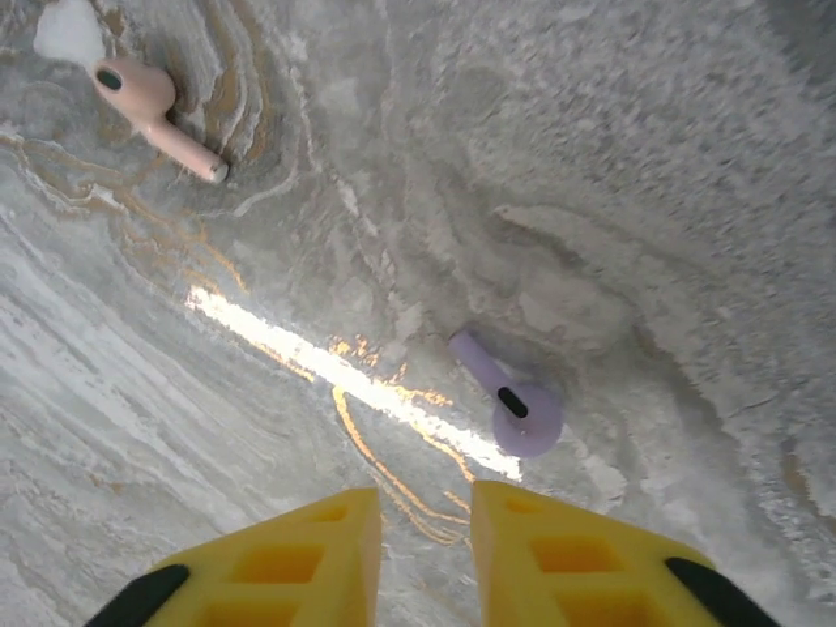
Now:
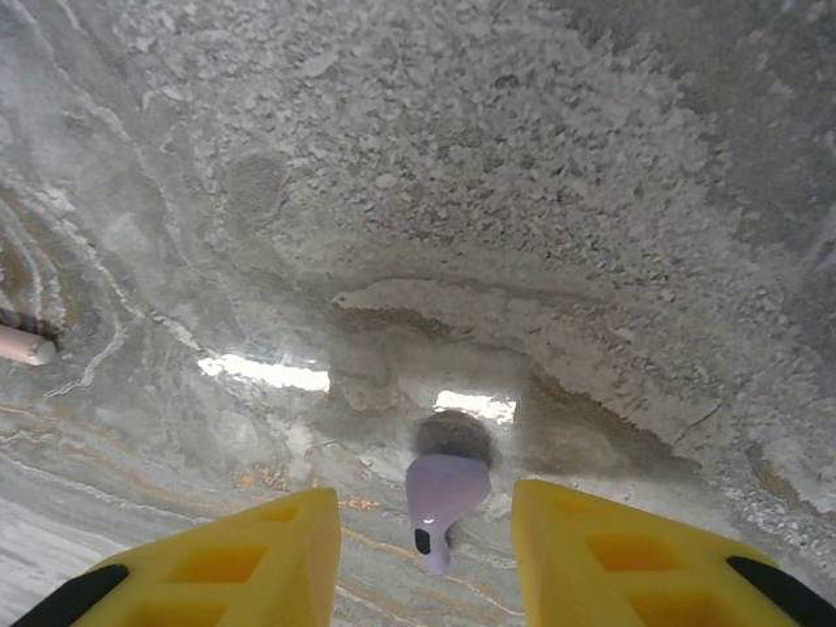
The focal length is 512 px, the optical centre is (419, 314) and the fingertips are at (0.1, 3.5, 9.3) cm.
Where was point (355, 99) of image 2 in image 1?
[591, 51]
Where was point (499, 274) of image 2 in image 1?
[643, 231]
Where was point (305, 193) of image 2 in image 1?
[514, 112]
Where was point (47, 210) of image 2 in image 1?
[282, 53]
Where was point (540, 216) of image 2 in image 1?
[696, 193]
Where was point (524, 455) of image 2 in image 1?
[599, 393]
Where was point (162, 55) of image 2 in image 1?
out of view
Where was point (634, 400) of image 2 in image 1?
[708, 371]
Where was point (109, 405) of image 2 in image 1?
[248, 241]
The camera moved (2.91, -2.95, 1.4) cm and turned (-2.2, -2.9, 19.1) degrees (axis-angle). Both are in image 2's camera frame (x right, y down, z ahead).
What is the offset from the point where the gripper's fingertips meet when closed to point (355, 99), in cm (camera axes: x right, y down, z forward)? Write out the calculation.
In image 1: (591, 51)
Lens distortion: small
Without the rotation = (591, 51) rotated by (2.2, 2.9, -19.1) degrees = (521, -26)
Parallax in x = 521 - 355 = 166 px
Pixels from centre = 521 - 419 = 102 px
Depth = (focal length * move right - pixels from centre * move ahead) / parallax = (512 * 2.91 - 102 * 1.4) / 166 = (1489.92 - 142.8) / 166 = 1347.12 / 166 = 8.1 cm
Right of the camera = (x - centre x) * depth / focal length = (355 - 419) * 8.1 / 512 = -1.0 cm
Down from the camera = (y - centre y) * depth / focal length = (99 - 314) * 8.1 / 512 = -3.4 cm
From the fingertips = (right, down, depth) - fingertips = (-1.0, -3.4, 8.1) - (0.1, 3.5, 9.3) = (-1.1, -6.9, -1.2) cm
Between the fingers? no
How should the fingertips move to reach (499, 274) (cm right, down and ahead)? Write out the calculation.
In image 1: (643, 231)
Lens distortion: small
Without the rotation = (643, 231) rotated by (2.2, 2.9, -19.1) degrees = (632, 133)
Parallax in y = 133 - 274 = -141 px
Pixels from centre = 133 - 314 = -181 px
Depth = (focal length * move down - pixels from centre * move ahead) / parallax = (512 * (-2.95) - (-181) * 1.4) / (-141) = (-1510.4 - (-253.4)) / (-141) = -1257 / (-141) = 8.9 cm
Right of the camera = (x - centre x) * depth / focal length = (499 - 419) * 8.9 / 512 = 1.4 cm
Down from the camera = (y - centre y) * depth / focal length = (274 - 314) * 8.9 / 512 = -0.7 cm
From the fingertips = (right, down, depth) - fingertips = (1.4, -0.7, 8.9) - (0.1, 3.5, 9.3) = (1.3, -4.2, -0.4) cm
Between the fingers? no
